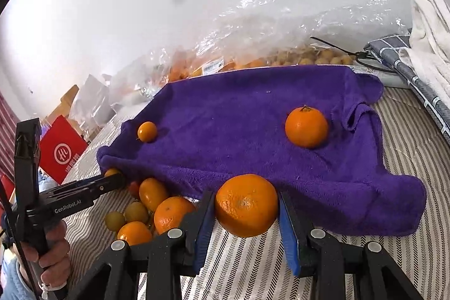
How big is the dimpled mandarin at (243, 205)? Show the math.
Physical size ≈ 3.6 cm
Endpoints: (215, 207), (278, 204)
Size in pixels = sqrt((278 - 215)^2 + (207 - 204)^2) = 63 px
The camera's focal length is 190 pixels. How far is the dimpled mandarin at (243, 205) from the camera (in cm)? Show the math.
Depth = focal length * physical size / size in pixels = 190 * 3.6 / 63 = 10.9 cm
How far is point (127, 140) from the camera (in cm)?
26.2
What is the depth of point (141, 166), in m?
0.187
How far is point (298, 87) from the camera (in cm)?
26.5
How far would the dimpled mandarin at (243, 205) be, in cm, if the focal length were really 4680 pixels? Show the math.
Depth = focal length * physical size / size in pixels = 4680 * 3.6 / 63 = 267.4 cm
